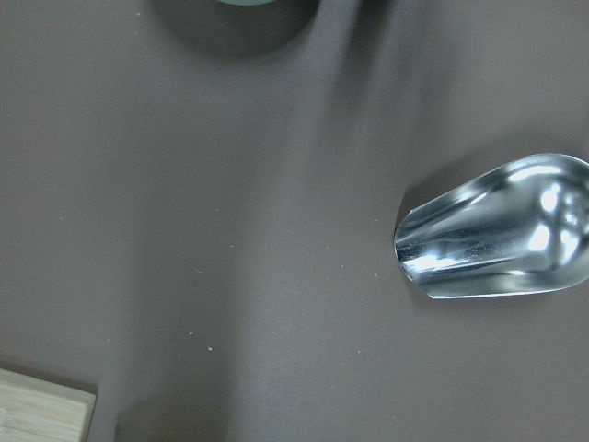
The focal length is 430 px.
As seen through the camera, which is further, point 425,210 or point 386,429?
point 386,429

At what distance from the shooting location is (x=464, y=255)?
1.042ft

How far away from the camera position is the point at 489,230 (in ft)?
1.027

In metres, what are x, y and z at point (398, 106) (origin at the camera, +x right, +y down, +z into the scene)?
(0.080, -0.087, 0.328)

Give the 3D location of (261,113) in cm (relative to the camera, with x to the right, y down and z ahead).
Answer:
(-2.6, -8.1, 32.6)

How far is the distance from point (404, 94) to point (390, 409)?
24.9 centimetres

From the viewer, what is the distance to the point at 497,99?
0.329m

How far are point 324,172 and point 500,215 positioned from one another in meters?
0.133

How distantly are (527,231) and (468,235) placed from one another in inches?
1.63

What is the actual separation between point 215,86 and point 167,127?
0.048m

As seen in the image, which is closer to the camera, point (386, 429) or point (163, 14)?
point (163, 14)

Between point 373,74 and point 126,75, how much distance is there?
18.8 centimetres

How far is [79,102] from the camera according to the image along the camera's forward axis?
1.059 feet

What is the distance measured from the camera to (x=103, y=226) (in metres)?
0.329

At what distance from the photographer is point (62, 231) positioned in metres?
0.328

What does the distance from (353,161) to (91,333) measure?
245mm

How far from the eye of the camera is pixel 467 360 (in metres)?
0.341

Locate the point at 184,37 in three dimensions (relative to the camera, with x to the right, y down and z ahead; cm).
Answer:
(-8.4, -13.8, 32.2)

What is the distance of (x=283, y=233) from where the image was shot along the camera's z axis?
33.2cm

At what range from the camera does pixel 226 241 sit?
331 millimetres
